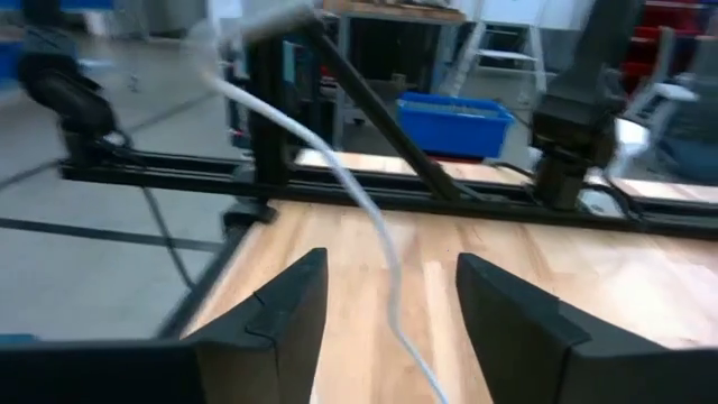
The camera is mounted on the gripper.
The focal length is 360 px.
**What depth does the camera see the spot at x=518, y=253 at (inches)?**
15.2 inches.

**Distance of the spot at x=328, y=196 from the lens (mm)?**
450 millimeters.

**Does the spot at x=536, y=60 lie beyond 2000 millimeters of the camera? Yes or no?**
Yes.

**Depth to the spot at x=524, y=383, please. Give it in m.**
0.071 meters.

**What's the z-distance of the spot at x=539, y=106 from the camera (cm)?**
40.3 centimeters.

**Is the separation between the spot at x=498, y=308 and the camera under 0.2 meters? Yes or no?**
Yes.

